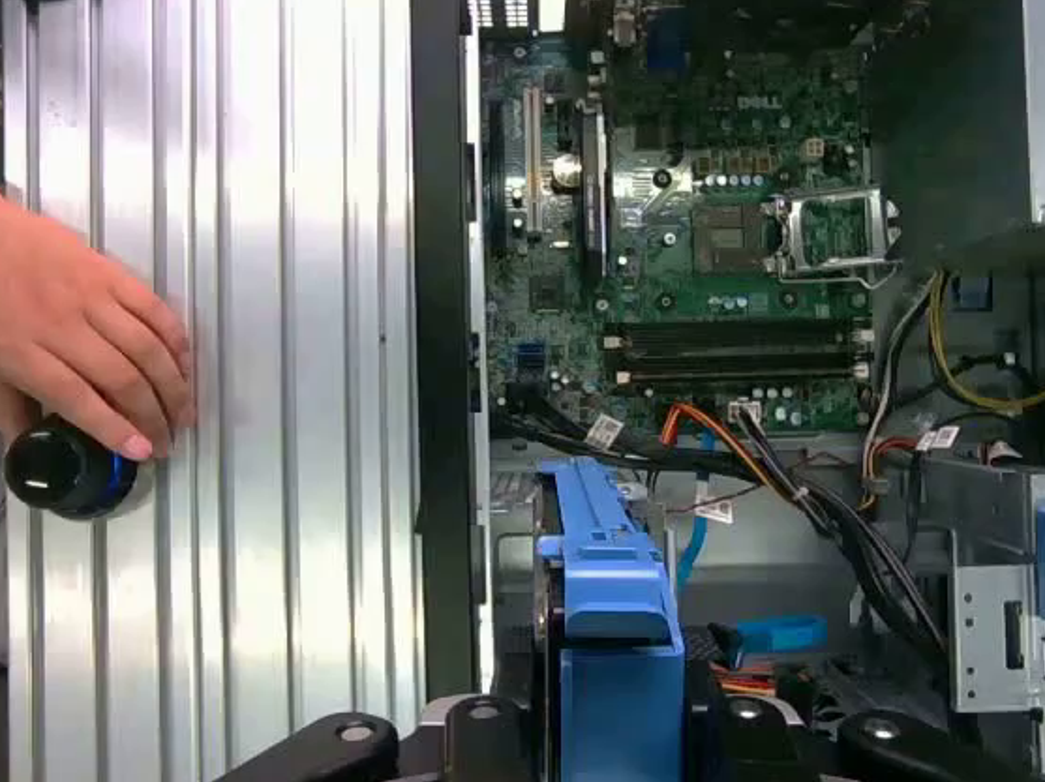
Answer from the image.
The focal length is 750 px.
Sorting objects by depth in ascending order, with depth measured from the camera, which comes last, the blue carrier or the black knob? The black knob.
If the column index for the blue carrier were accidentally copied from the black knob, would it be too small or too large, with columns numbered left to right? Too small.
To wedge a folded napkin into the gap between the blue carrier and the black knob, which side of the blue carrier should it go against, from the camera's view: left or right? Left.
If depth is the z coordinate along the optical axis, pointing away from the lens, is the depth of the blue carrier higher than that of the black knob? No.
